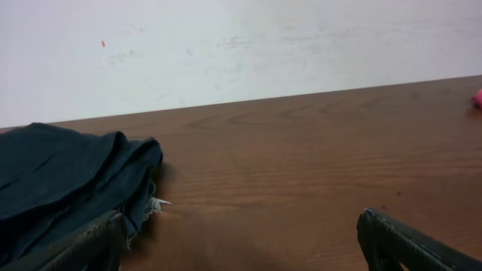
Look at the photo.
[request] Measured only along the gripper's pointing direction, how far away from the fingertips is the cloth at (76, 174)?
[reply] 0.143 m.
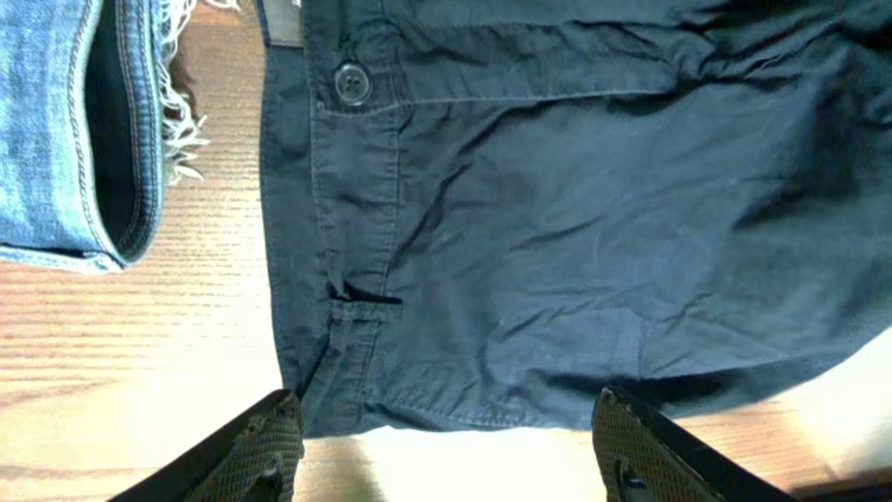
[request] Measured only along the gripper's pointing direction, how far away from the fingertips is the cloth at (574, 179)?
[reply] 0.173 m.
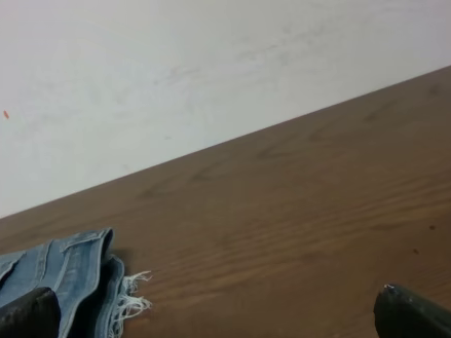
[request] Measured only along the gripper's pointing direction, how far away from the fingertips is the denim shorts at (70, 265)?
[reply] 0.181 m.
